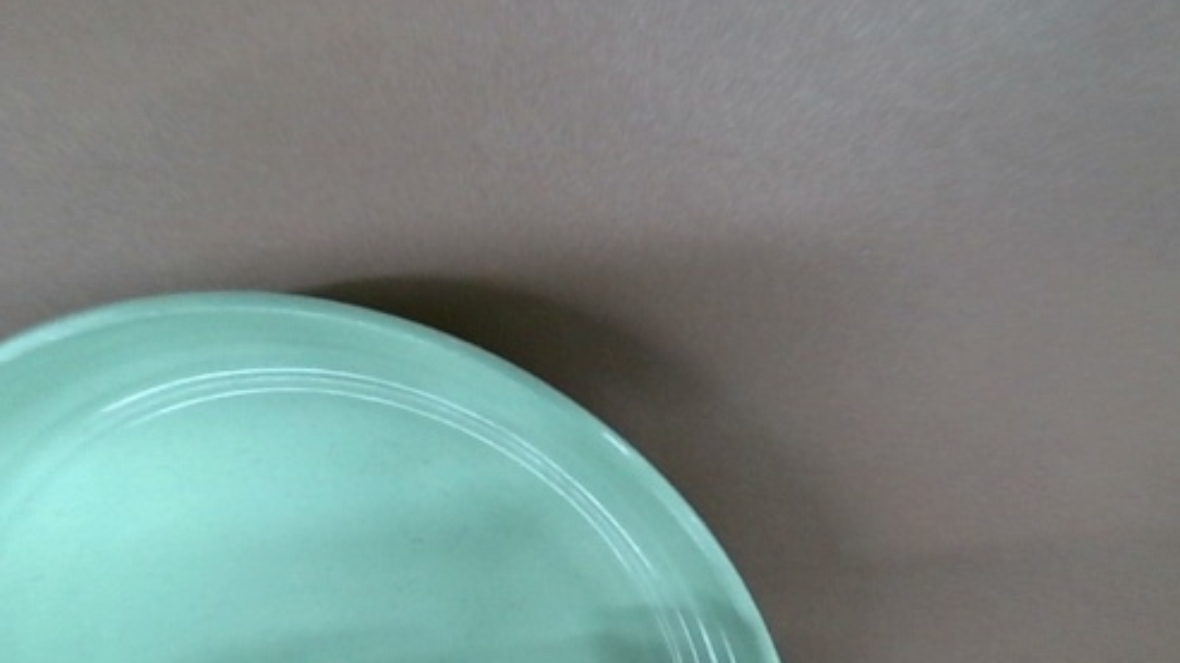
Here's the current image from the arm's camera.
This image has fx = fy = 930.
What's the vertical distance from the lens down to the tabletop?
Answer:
The camera is at 0.176m.
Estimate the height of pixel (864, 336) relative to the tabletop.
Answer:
It's 0.000m up.
